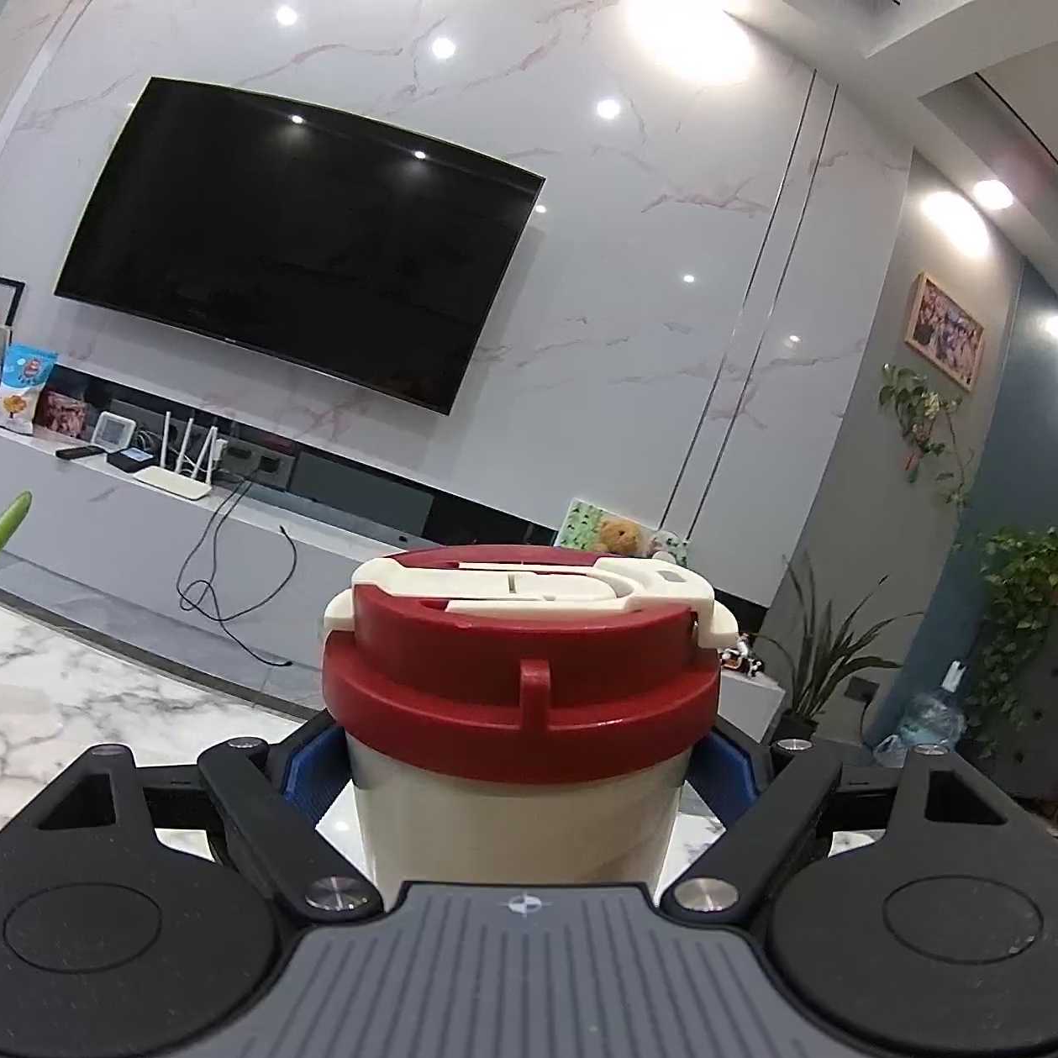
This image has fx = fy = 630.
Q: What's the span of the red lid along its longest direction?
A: 71 millimetres
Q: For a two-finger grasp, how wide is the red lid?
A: 25 millimetres
